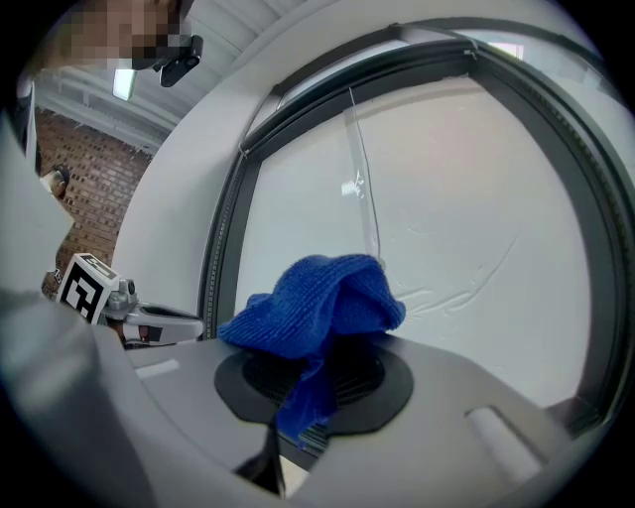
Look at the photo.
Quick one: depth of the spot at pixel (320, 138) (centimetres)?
Around 39.2 cm.
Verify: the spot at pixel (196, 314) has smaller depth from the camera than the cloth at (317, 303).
No.
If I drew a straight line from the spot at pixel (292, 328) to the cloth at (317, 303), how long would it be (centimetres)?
Around 1.7 cm.
